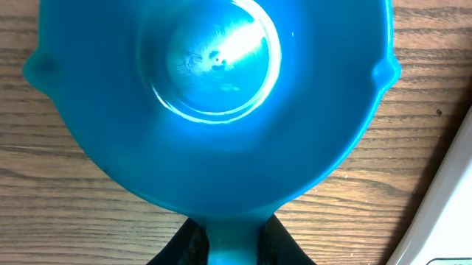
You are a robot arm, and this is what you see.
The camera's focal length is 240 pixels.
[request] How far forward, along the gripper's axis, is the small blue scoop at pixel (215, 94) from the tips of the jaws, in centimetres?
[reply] That'd be 3.2 centimetres.
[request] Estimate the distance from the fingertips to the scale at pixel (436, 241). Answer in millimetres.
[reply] Close to 131 millimetres.
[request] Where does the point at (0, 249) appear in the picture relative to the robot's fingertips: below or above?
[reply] The point at (0, 249) appears below the robot's fingertips in the picture.
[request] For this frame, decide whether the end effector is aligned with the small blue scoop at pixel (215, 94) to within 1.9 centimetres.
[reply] No.
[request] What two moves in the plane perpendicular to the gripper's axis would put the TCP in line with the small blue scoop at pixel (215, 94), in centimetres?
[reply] It's 0.9 centimetres left and 4.1 centimetres up.
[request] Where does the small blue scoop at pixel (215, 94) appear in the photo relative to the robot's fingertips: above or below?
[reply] The small blue scoop at pixel (215, 94) appears above the robot's fingertips in the photo.
